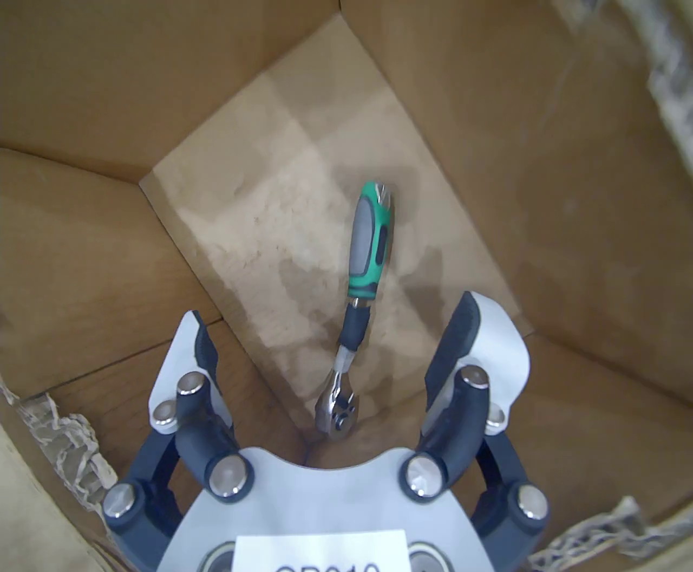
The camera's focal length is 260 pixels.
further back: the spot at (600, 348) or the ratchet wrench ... the ratchet wrench
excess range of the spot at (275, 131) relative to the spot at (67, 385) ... 9.5 centimetres
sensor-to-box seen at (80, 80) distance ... 12.5 centimetres
